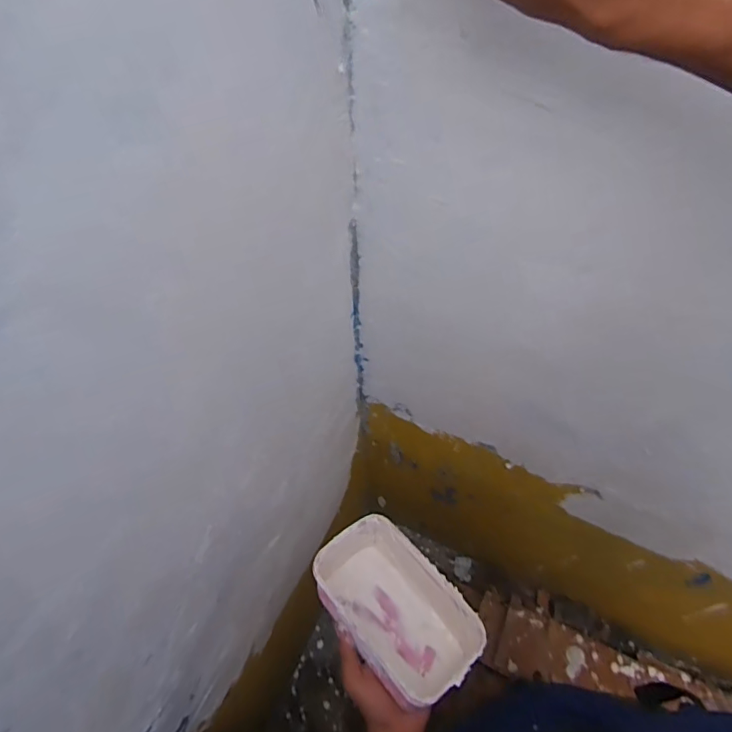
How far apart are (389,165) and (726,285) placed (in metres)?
0.354

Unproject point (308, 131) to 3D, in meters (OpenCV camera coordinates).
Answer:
(-0.049, -0.202, 0.434)

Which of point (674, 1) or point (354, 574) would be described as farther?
point (354, 574)

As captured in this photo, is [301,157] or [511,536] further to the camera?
[511,536]

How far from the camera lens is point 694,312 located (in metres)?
0.524

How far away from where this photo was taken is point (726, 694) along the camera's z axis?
4.553 feet

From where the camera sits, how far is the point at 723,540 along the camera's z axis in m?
0.823

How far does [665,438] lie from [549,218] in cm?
37.4

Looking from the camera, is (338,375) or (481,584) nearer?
(338,375)

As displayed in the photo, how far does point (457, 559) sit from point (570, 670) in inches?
15.61

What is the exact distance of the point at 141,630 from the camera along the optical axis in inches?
18.67

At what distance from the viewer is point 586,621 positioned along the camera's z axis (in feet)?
4.549

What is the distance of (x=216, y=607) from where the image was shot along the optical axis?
662 millimetres

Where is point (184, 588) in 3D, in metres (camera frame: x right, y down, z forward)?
(-0.193, 0.236, 0.534)

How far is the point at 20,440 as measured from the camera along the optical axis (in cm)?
27.7

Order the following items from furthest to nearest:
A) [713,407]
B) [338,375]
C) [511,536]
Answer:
1. [511,536]
2. [338,375]
3. [713,407]

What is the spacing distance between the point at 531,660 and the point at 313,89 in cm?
147.6

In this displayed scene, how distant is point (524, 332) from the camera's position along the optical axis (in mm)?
653

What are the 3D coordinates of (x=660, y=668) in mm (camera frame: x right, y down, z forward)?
(814, 836, 1386)

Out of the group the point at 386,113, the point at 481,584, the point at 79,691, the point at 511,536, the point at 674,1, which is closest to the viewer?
the point at 674,1

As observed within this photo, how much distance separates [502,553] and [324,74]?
1.265 m

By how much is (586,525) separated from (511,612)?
1.726ft

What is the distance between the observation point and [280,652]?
4.416 ft
